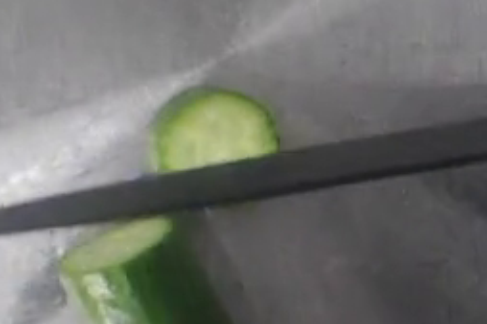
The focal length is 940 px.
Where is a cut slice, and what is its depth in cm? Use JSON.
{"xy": [211, 129], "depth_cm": 19.8}
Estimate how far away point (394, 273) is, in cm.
22.1
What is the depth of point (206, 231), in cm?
21.3
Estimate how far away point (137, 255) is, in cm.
17.8
